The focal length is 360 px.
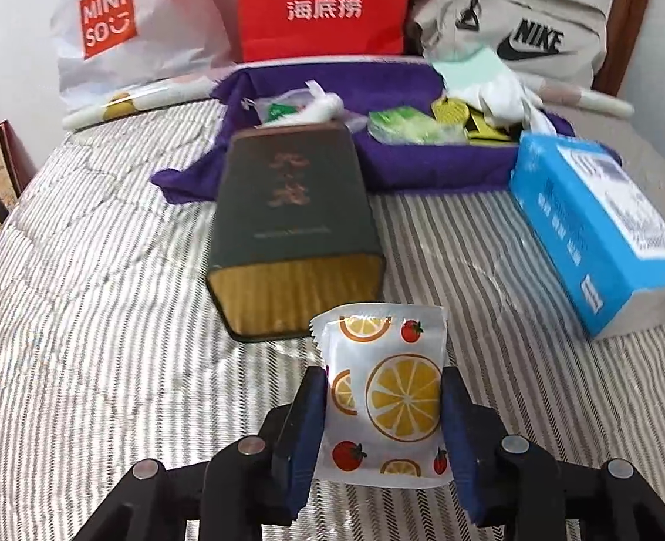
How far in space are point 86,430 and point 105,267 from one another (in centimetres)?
12.2

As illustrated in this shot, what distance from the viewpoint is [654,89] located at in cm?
43.5

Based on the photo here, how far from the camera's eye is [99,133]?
1.236ft

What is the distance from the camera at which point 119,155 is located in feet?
1.095

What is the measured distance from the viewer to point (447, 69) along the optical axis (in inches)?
12.41

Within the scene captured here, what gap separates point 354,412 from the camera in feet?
0.360

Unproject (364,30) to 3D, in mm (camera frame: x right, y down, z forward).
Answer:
(33, -332, 419)

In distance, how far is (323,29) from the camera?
41.3 cm

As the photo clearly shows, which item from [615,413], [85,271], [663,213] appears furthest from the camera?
[663,213]

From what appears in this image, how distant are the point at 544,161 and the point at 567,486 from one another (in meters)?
0.225

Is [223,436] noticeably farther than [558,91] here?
No

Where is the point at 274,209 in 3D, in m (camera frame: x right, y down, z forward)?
(-0.027, -0.028, 0.165)

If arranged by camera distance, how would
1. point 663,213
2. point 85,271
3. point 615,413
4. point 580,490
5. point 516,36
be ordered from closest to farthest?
point 580,490
point 615,413
point 85,271
point 663,213
point 516,36

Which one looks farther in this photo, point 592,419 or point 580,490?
point 592,419

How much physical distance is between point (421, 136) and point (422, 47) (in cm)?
32.9

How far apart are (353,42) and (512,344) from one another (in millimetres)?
444

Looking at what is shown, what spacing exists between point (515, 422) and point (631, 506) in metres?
0.125

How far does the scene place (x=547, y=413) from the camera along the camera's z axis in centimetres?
15.9

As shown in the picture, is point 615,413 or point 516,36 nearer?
point 615,413

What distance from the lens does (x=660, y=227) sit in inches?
6.60

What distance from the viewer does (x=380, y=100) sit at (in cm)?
37.3

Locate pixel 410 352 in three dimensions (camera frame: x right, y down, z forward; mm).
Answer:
(25, 26, 112)

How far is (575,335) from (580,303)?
0.84 inches
